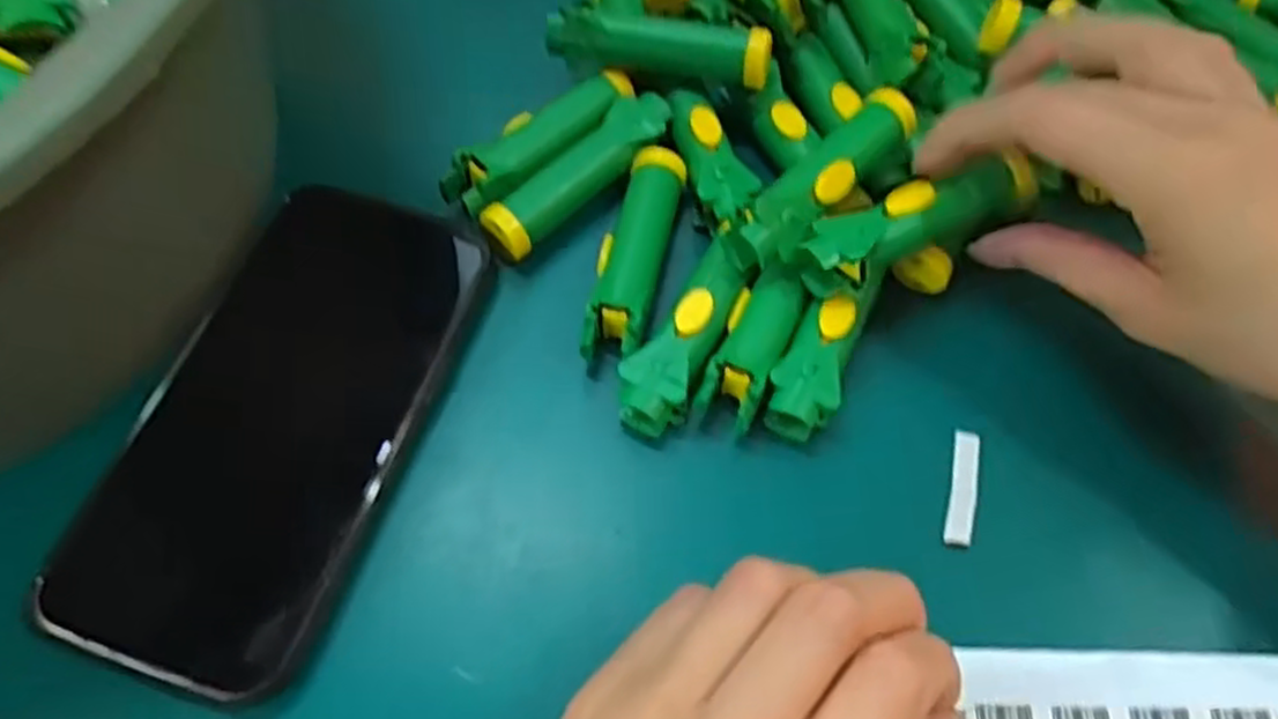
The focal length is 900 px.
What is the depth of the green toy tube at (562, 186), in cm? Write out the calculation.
Edges: (494, 241), (665, 101)
Physical size ~ 8.0 cm
Size in pixels = sqrt((665 - 494)**2 + (241 - 101)**2) = 221 px
Distance = focal length * physical size / size in pixels = 900 * 8.0 / 221 = 32.6 cm
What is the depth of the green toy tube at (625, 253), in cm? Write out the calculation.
Edges: (648, 147), (591, 362)
Physical size ~ 7.6 cm
Size in pixels = sqrt((648 - 591)**2 + (362 - 147)**2) = 222 px
Distance = focal length * physical size / size in pixels = 900 * 7.6 / 222 = 30.8 cm
